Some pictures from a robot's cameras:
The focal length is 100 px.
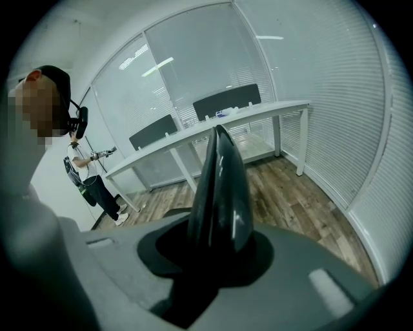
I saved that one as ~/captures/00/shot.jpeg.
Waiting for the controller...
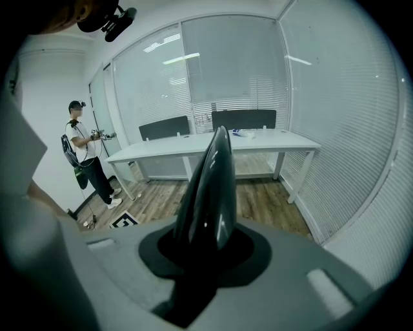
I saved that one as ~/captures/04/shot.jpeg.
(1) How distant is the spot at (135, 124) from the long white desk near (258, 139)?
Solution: approximately 1680 millimetres
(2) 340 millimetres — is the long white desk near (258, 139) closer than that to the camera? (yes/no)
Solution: no
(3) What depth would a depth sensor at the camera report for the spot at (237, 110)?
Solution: approximately 997 millimetres
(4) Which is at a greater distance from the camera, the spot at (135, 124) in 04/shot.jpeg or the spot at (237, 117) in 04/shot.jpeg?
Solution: the spot at (135, 124) in 04/shot.jpeg
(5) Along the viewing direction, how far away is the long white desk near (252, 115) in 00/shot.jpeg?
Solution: approximately 554 millimetres
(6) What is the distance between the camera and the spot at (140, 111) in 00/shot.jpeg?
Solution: approximately 1068 millimetres
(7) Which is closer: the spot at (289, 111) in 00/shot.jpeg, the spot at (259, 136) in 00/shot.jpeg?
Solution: the spot at (289, 111) in 00/shot.jpeg
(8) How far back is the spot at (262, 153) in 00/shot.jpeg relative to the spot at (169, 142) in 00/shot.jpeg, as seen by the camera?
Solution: approximately 660 millimetres
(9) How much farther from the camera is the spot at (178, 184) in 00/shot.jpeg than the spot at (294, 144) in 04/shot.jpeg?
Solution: 966 millimetres
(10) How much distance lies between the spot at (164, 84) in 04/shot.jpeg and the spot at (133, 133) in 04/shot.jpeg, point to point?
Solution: approximately 911 millimetres
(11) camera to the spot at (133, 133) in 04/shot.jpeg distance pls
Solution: approximately 1313 millimetres
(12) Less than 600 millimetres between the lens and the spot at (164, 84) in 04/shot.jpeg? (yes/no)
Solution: no
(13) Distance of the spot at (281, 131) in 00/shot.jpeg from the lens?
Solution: approximately 1084 millimetres
